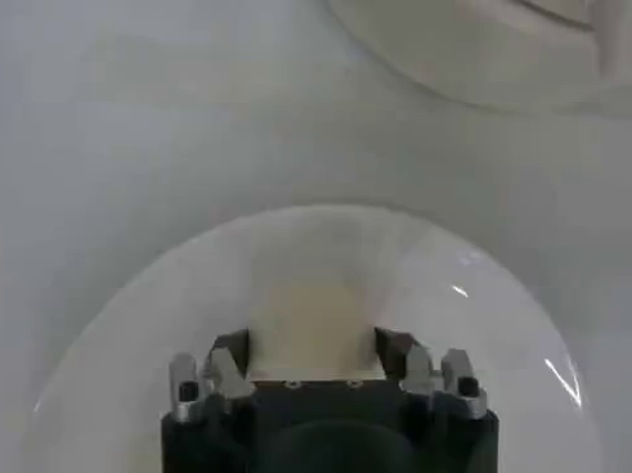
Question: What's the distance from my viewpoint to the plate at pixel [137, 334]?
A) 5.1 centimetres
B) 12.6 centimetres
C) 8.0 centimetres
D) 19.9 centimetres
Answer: D

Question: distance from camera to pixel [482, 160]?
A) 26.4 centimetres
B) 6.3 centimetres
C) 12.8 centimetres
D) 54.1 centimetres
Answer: A

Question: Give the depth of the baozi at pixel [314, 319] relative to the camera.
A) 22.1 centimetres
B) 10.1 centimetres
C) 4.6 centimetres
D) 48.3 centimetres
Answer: A

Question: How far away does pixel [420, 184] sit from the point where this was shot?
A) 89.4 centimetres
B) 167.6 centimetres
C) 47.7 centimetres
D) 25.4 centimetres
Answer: D

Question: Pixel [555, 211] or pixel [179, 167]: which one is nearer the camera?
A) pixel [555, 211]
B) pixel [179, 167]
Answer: B

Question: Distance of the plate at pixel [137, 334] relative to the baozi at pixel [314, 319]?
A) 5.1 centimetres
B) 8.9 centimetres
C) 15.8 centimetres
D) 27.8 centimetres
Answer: B

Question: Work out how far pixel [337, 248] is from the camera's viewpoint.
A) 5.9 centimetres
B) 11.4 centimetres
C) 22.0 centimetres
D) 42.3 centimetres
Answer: C

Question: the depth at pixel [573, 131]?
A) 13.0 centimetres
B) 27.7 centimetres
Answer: B

